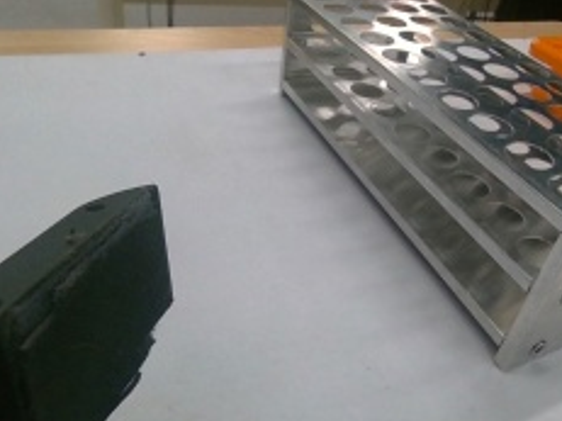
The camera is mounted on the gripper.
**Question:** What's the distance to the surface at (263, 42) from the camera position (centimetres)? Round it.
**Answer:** It's about 50 centimetres away.

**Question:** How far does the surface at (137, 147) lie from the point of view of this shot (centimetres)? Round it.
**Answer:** Around 30 centimetres.

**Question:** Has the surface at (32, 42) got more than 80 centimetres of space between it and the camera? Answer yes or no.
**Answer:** No

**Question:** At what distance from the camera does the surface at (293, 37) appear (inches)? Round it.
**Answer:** Roughly 13 inches.

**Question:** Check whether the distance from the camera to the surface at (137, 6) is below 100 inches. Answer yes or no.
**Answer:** Yes

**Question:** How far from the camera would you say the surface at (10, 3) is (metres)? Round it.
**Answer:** 2.34 metres from the camera.

